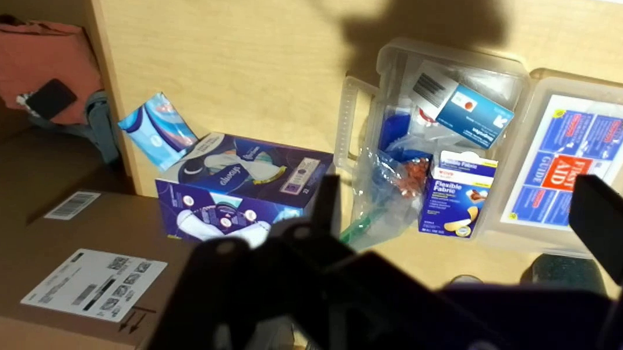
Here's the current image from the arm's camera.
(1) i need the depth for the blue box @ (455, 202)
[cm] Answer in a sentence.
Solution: Measured from the camera, the blue box @ (455, 202) is 54.8 cm away.
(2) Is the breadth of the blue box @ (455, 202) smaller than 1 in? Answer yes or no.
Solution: No.
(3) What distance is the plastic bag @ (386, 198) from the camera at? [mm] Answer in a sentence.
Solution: The camera sees the plastic bag @ (386, 198) at a depth of 553 mm.
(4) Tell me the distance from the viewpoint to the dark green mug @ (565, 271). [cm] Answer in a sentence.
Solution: In camera coordinates, the dark green mug @ (565, 271) has a depth of 61.2 cm.
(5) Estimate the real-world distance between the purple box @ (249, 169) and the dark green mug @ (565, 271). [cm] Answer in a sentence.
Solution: Between the purple box @ (249, 169) and the dark green mug @ (565, 271), the distance is 46.7 cm.
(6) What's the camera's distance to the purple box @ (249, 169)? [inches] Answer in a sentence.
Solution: The estimated depth of the purple box @ (249, 169) from the camera is 22.6 in.
